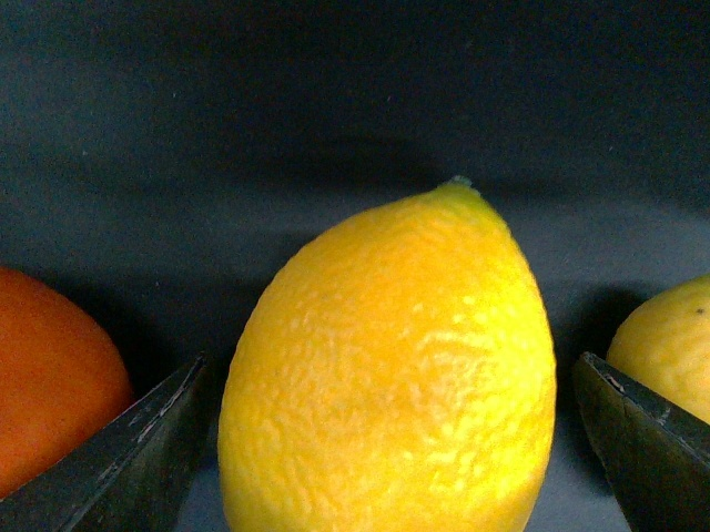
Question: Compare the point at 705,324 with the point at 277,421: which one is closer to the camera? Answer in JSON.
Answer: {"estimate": "point at 277,421"}

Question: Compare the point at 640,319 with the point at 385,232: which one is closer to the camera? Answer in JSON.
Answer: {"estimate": "point at 385,232"}

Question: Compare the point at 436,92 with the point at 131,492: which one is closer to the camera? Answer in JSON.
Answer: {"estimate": "point at 131,492"}

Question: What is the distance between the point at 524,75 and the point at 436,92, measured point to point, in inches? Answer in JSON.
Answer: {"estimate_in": 1.0}

